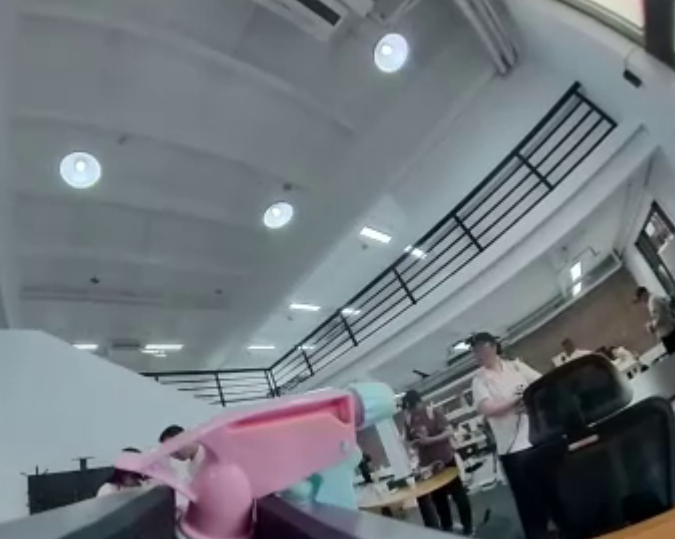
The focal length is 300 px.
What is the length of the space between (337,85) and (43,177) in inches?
156.03

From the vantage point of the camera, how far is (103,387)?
8.105ft

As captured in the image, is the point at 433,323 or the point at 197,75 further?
the point at 433,323

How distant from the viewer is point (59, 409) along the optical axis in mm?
1961

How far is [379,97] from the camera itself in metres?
4.39

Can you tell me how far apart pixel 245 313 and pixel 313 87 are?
171.17 inches

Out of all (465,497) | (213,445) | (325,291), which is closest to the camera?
(213,445)

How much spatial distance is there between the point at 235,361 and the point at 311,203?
3.65 metres

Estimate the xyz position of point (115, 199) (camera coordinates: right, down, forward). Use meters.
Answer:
(-2.875, -1.123, 3.411)

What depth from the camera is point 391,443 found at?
437.1 centimetres

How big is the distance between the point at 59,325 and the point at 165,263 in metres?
2.57

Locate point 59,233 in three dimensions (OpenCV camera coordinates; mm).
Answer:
(-3785, -756, 3142)

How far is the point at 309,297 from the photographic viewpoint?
6.20 metres

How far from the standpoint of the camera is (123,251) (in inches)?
155.14

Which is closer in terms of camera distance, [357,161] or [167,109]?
[167,109]

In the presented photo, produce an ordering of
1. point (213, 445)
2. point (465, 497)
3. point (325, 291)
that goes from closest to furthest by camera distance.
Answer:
point (213, 445) < point (465, 497) < point (325, 291)

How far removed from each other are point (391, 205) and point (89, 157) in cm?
443.4

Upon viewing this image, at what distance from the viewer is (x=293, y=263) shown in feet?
19.04

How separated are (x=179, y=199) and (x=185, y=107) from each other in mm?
1300

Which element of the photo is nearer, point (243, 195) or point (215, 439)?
point (215, 439)

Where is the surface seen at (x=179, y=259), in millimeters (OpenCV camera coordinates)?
(-2573, -258, 4622)

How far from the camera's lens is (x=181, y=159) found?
364.4 cm

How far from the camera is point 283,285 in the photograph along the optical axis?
5.91m
